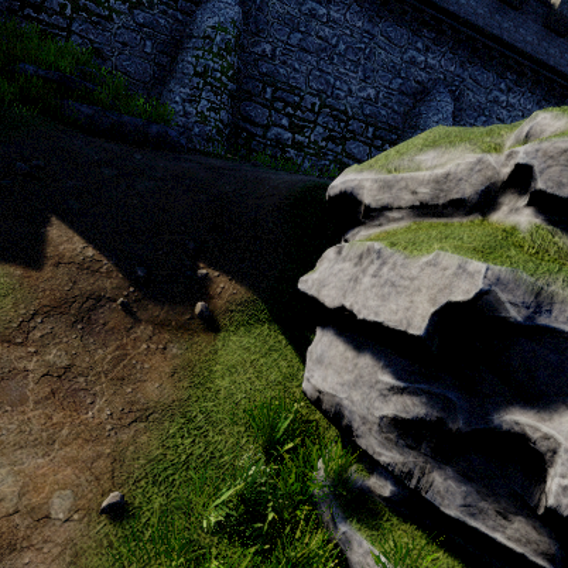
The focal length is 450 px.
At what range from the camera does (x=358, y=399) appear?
5.31 m

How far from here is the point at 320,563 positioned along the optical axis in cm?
510

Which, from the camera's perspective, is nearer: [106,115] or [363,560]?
[363,560]

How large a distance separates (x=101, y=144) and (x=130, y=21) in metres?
8.37

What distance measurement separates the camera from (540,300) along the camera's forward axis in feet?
12.2

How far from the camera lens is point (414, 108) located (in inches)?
835

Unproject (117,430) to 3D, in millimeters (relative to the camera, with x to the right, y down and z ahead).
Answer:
(-2234, 1983, 6077)

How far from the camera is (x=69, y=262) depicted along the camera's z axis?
8172 millimetres

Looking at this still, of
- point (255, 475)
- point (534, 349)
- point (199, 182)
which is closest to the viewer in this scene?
point (534, 349)

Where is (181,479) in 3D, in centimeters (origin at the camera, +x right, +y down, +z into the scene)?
(-133, 257, 584)

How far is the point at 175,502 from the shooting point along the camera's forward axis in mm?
5542

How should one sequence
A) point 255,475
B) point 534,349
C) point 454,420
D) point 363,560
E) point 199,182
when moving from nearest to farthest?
point 534,349, point 454,420, point 363,560, point 255,475, point 199,182

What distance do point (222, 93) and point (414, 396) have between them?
1577cm

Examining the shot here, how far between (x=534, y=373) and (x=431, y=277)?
120cm

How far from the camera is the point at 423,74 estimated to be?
2086 centimetres

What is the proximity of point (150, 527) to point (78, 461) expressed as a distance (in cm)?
131

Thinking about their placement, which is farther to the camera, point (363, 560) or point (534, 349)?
point (363, 560)

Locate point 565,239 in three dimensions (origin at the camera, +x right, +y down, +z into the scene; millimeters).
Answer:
(2753, -427, 4369)

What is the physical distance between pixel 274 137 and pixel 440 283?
1698 cm

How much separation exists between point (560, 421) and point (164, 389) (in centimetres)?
535

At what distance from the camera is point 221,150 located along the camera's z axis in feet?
56.9

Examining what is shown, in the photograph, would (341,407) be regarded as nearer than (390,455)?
No

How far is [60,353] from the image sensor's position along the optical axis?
6.75 m
